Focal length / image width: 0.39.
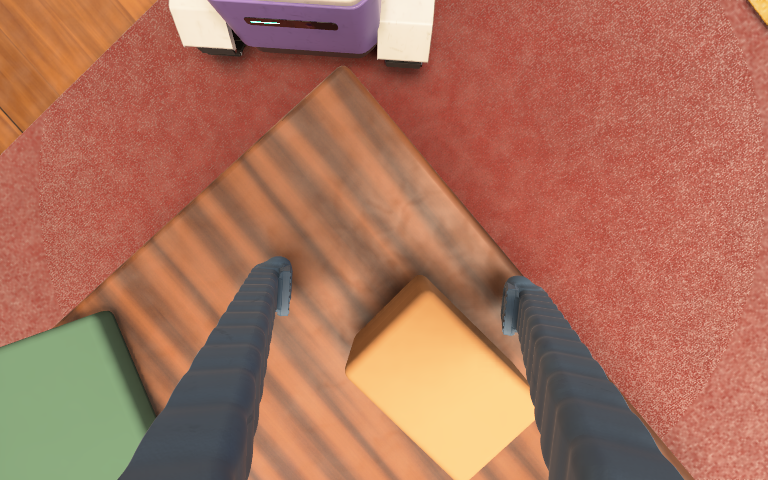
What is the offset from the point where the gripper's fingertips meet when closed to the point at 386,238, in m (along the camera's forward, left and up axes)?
(0.028, 0.009, 0.049)

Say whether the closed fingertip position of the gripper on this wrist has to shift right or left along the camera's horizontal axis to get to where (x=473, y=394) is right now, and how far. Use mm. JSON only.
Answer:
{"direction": "right", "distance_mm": 60}

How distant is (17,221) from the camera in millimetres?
782

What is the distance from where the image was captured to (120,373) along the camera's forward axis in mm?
322

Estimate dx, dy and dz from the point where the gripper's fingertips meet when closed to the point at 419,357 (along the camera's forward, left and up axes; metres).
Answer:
(-0.045, -0.017, -0.046)

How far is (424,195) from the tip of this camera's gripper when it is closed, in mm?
99

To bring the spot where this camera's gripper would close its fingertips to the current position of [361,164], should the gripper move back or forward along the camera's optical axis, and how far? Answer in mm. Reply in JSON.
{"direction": "forward", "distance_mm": 23}

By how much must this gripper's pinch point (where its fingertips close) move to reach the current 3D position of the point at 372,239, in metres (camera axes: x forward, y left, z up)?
(0.028, 0.023, 0.048)

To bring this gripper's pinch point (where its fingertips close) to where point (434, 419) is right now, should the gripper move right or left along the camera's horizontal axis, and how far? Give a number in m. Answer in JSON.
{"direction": "right", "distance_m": 0.029}

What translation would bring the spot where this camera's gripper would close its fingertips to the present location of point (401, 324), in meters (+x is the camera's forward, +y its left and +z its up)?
(-0.046, -0.002, -0.019)

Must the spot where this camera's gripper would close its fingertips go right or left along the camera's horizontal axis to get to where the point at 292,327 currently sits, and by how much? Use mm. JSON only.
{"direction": "left", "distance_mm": 107}

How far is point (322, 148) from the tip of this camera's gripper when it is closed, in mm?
159

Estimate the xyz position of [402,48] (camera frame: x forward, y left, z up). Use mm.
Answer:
(632, -36, 376)

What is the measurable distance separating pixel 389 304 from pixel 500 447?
0.483 ft

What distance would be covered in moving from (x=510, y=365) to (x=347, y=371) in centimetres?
13.9

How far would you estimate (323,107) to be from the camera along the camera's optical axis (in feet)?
1.046

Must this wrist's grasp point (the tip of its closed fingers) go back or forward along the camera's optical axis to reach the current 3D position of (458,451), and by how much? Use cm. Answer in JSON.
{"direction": "back", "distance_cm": 4.0}

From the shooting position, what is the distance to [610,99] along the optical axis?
0.725 metres

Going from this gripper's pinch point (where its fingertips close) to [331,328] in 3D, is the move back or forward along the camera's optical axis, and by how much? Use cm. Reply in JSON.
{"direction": "forward", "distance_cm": 3.7}

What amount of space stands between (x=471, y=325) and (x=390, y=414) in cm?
10.2
